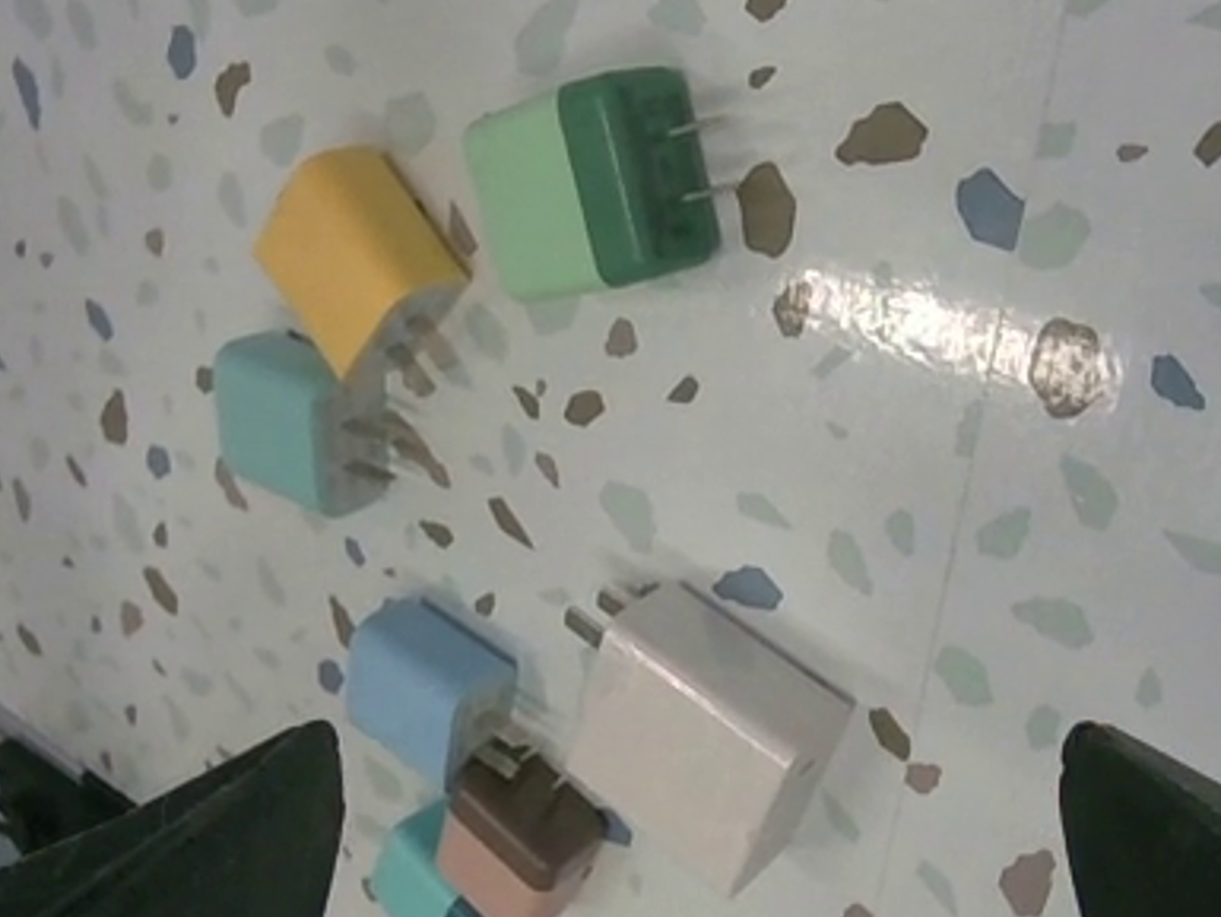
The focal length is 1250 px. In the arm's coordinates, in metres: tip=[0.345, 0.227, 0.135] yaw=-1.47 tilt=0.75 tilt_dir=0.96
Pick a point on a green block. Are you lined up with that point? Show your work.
Green block: pixel (591, 172)
Going straight down, the gripper lands at: (1077, 485)
Offset right in the image ~ -0.096 m
Offset up in the image ~ 0.055 m
Image right, in the arm's axes = (cos(yaw), sin(yaw)) = (cos(-1.47), sin(-1.47)) = (0.101, -0.995)
Image up, in the arm's axes = (-sin(yaw), cos(yaw)) = (0.995, 0.101)
Move = offset right * image right + offset up * image up = -0.096 * (0.101, -0.995) + 0.055 * (0.995, 0.101) = (0.045, 0.101) m
Goal = tip + move = (0.345, 0.227) + (0.045, 0.101) = (0.390, 0.328) m
Length of the move = sqrt(0.045**2 + 0.101**2) = 0.111 m
Lined up (within 0.02 m)? 0.111 >= 0.02, so no
